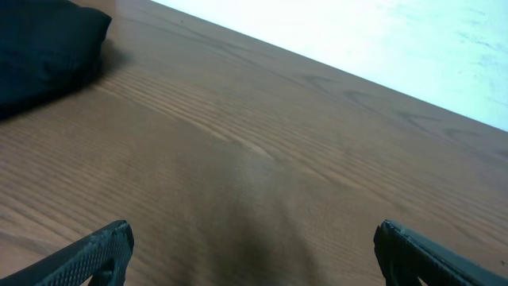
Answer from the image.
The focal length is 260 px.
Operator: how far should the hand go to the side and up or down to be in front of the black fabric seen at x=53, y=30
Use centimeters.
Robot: Left: 23.4 centimeters / up: 6.0 centimeters.
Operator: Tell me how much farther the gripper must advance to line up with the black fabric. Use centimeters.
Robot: 25.1 centimeters.
